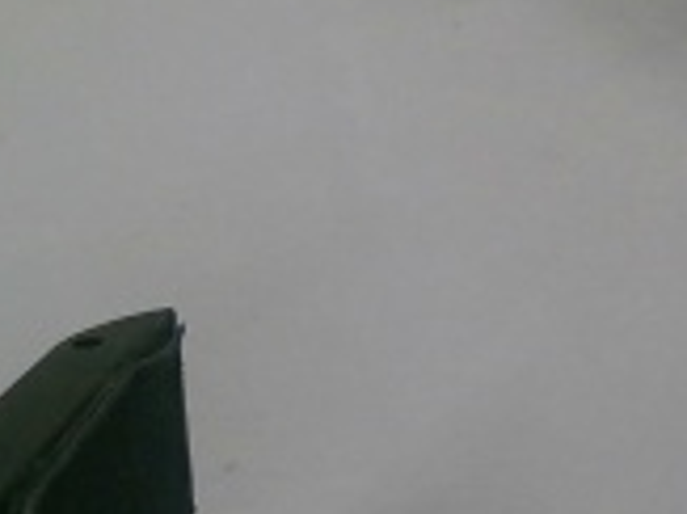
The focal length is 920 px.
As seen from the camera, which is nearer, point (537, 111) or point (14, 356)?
point (14, 356)

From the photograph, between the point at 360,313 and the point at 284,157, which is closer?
the point at 360,313

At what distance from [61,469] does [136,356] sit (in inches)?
0.77

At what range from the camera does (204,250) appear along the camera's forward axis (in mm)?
217

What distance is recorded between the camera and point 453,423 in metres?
0.19

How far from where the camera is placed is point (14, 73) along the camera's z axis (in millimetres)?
256

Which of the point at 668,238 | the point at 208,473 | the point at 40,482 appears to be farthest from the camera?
the point at 668,238

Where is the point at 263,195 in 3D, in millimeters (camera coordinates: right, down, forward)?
(-19, -15, 231)

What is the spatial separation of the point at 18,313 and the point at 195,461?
0.05 meters

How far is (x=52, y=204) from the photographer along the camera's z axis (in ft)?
0.73

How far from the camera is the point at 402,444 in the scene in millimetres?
184

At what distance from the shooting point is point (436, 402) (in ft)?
0.63

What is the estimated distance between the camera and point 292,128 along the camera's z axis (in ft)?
0.82

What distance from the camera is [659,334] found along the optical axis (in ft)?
0.69

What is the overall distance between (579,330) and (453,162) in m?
0.06

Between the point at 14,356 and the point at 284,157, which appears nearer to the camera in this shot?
the point at 14,356

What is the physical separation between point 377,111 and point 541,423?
10.7 cm

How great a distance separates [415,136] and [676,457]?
112 mm

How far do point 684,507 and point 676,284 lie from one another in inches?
2.51

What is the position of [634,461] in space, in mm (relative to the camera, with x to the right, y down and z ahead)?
(61, 43, 184)

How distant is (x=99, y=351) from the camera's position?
9.3cm

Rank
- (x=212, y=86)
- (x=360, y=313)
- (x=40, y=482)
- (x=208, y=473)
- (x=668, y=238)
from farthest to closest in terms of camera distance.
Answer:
(x=212, y=86)
(x=668, y=238)
(x=360, y=313)
(x=208, y=473)
(x=40, y=482)

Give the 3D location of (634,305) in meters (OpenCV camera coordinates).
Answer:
(0.071, 0.012, 0.215)
